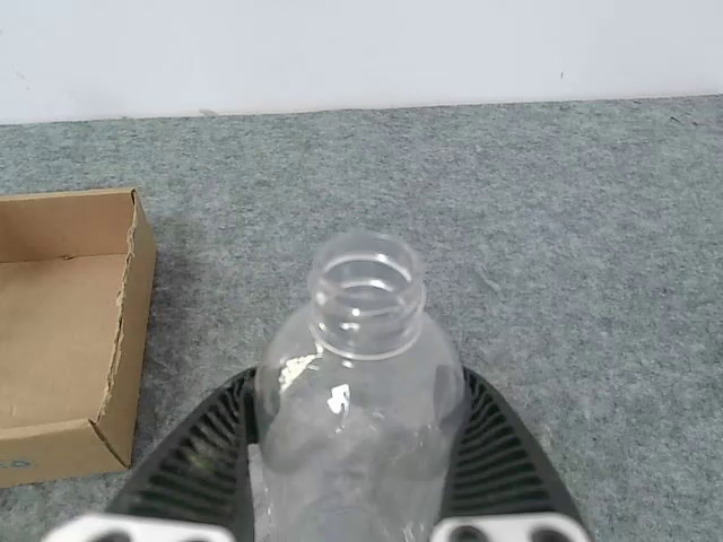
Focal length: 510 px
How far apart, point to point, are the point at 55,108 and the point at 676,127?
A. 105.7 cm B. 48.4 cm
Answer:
B.
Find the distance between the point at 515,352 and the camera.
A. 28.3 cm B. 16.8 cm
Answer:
A.
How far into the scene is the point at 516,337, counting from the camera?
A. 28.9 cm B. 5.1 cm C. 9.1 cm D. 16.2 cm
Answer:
A.
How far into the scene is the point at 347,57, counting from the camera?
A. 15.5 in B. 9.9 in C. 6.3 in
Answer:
A.
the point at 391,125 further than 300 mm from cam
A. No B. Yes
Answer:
B.
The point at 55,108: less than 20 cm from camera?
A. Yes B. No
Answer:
B.
